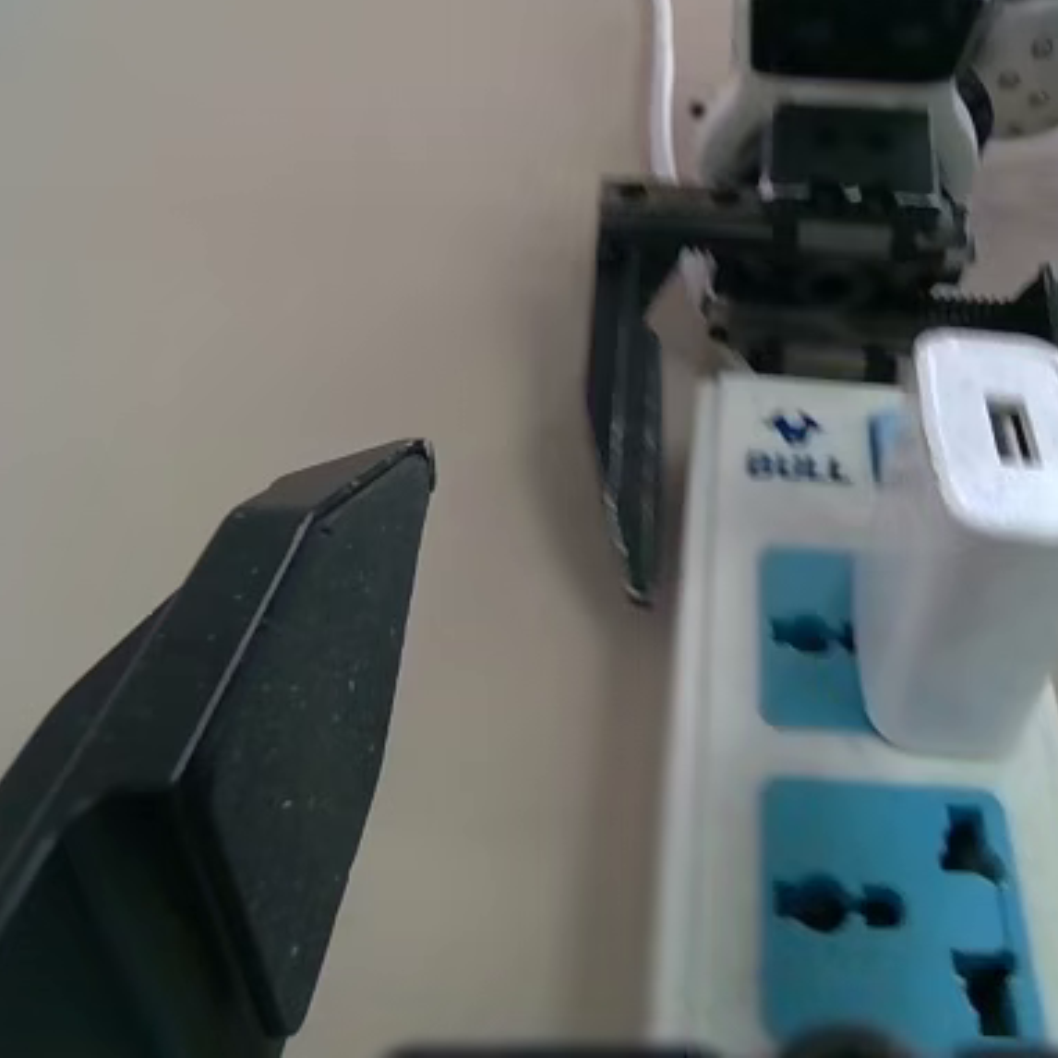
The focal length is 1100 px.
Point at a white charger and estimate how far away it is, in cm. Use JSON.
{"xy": [995, 533], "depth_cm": 12.3}
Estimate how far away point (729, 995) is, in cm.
12.7
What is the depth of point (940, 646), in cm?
13.7
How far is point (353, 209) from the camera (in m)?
0.312
